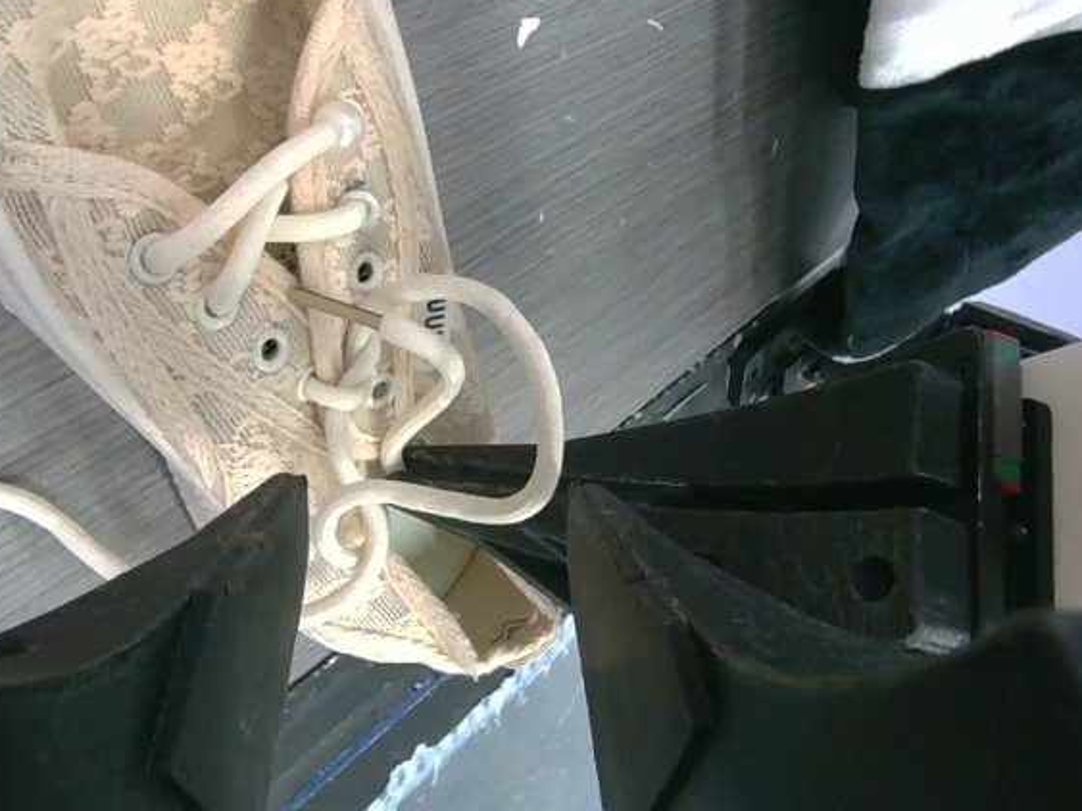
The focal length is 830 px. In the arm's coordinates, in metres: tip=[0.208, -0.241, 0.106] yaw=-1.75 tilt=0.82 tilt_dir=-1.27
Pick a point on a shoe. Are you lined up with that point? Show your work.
Shoe: pixel (104, 83)
Spot straight below the gripper: (317, 409)
Error right in the picture ~ -0.023 m
Error up in the picture ~ 0.064 m
Picture right, in the arm's axes = (cos(yaw), sin(yaw)) = (cos(-1.75), sin(-1.75)) = (-0.178, -0.984)
Picture up, in the arm's axes = (-sin(yaw), cos(yaw)) = (0.984, -0.178)
Move = error right * picture right + error up * picture up = -0.023 * (-0.178, -0.984) + 0.064 * (0.984, -0.178) = (0.067, 0.011) m
Goal = tip + move = (0.208, -0.241) + (0.067, 0.011) = (0.275, -0.230) m
Length of the move = sqrt(0.067**2 + 0.011**2) = 0.068 m
Lined up (within 0.02 m)? 0.068 >= 0.02, so no
